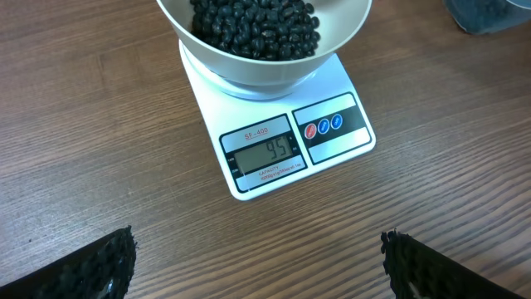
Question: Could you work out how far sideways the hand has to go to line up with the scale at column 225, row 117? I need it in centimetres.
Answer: 3.7 centimetres to the left

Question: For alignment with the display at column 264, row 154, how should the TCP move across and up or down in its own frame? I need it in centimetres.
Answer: 0.2 centimetres to the left, 3.9 centimetres down

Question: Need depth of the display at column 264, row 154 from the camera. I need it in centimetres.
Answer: 24.6 centimetres

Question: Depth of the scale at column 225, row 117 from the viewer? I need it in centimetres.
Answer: 24.7 centimetres

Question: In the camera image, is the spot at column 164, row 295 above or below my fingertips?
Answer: below

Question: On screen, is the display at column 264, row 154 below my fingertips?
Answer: no

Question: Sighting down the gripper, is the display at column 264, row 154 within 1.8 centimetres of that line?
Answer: no

